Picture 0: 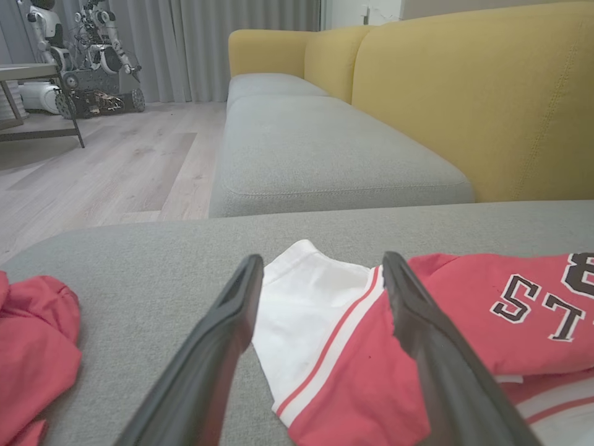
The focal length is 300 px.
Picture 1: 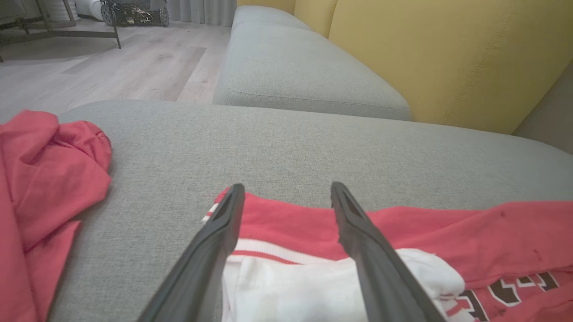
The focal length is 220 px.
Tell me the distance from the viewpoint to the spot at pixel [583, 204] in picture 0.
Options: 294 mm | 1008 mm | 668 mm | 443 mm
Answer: 443 mm
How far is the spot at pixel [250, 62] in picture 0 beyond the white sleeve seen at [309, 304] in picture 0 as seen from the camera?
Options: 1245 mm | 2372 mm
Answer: 2372 mm
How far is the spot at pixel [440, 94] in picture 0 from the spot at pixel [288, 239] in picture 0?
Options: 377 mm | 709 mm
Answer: 709 mm
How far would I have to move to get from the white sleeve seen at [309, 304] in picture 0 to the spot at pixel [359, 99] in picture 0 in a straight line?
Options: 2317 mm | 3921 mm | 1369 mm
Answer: 1369 mm
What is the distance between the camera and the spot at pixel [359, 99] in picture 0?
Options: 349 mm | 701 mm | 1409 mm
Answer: 1409 mm
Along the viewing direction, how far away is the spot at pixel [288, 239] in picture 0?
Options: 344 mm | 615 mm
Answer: 344 mm
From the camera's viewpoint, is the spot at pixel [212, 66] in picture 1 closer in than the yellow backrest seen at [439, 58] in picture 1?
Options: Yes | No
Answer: No
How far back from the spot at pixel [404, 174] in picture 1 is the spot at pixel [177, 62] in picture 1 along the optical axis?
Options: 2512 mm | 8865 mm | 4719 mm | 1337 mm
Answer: 1337 mm
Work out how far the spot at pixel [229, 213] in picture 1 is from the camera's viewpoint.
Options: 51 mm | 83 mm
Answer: 83 mm
